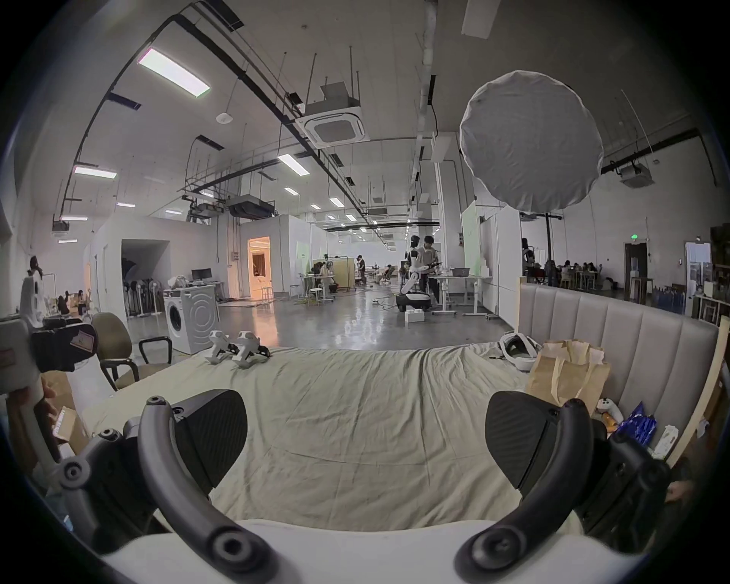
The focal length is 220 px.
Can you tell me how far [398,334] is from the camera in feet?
10.20

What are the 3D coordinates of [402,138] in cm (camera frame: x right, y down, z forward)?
(116.2, -482.0, 563.7)

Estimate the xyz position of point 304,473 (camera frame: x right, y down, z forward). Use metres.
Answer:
(-0.142, 0.427, 0.381)

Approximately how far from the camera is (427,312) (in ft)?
13.42

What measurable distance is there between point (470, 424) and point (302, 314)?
4582 mm

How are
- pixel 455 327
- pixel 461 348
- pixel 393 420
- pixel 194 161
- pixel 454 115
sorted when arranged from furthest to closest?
pixel 194 161 → pixel 454 115 → pixel 455 327 → pixel 461 348 → pixel 393 420

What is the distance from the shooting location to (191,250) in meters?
5.79

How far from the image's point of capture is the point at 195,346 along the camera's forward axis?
2.13m

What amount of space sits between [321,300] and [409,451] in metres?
5.79

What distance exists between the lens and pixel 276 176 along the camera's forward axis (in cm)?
681.4

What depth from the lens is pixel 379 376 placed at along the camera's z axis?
88.7 centimetres

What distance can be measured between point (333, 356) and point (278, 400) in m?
0.46

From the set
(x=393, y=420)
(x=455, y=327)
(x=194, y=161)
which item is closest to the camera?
(x=393, y=420)

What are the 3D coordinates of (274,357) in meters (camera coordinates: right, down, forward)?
(-0.503, 0.364, 1.105)

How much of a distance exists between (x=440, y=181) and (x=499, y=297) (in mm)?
4096

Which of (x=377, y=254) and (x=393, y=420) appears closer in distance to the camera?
(x=393, y=420)

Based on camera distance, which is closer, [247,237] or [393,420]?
[393,420]

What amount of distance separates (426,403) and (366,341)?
2.24 meters

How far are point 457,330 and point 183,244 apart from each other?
8059 mm

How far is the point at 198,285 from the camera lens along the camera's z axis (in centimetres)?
234.9

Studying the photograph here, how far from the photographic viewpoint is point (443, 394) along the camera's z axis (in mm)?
699

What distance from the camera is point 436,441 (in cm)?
47.4

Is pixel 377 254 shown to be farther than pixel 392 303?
Yes
